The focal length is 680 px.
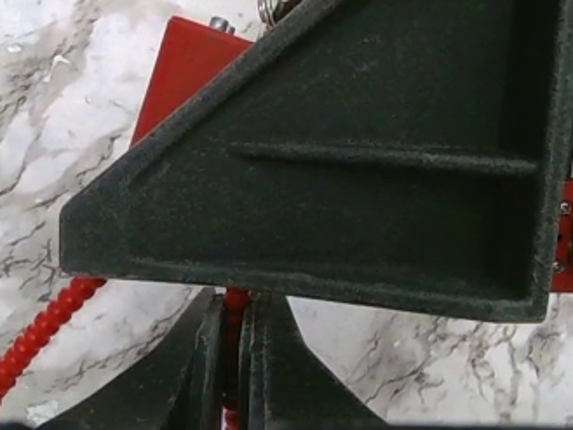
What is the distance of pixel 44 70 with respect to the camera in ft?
0.974

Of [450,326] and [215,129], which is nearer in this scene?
[215,129]

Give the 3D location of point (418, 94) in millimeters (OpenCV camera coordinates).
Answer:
(21, -19, 111)

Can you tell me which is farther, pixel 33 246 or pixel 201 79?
pixel 33 246

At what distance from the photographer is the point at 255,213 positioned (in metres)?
0.115

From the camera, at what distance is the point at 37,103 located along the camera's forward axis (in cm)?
29.0

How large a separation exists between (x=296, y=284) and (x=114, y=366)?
17.1 centimetres

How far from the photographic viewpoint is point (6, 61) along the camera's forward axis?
29.2 centimetres

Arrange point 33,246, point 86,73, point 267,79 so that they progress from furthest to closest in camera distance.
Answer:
point 86,73
point 33,246
point 267,79

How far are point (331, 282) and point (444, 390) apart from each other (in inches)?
8.56

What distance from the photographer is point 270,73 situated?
11.1 cm

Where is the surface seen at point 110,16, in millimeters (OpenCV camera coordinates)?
(-83, -93, 319)

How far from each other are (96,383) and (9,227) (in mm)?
71

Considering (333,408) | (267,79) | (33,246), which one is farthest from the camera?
(33,246)

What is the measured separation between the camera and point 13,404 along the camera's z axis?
0.244 m

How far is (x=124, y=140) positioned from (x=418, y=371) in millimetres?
166

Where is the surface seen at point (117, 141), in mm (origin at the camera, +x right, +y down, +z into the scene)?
(-74, -32, 296)

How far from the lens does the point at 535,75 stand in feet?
0.333

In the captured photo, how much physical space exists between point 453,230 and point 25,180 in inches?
8.32

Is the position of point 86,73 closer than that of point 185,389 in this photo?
No

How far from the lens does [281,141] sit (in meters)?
0.112

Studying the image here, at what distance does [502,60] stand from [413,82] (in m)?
0.014

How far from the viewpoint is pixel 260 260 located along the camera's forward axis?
116 mm
